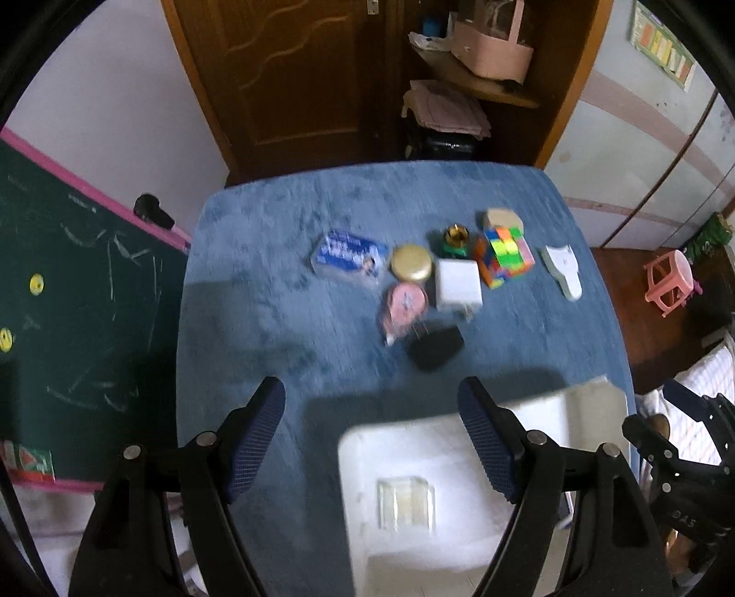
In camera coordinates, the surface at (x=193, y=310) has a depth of 33.7cm.
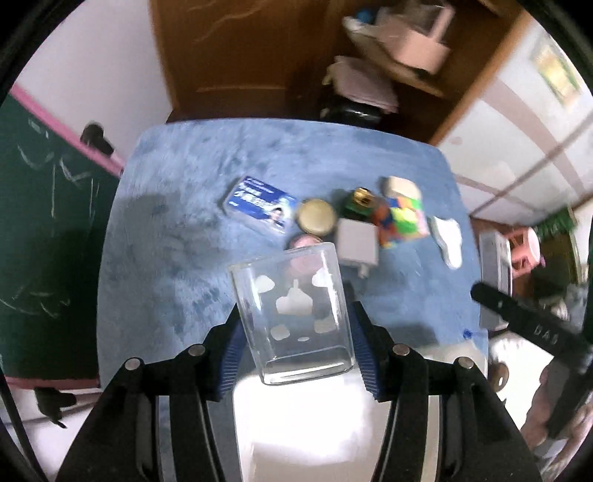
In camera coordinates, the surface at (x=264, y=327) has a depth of 10.4cm.
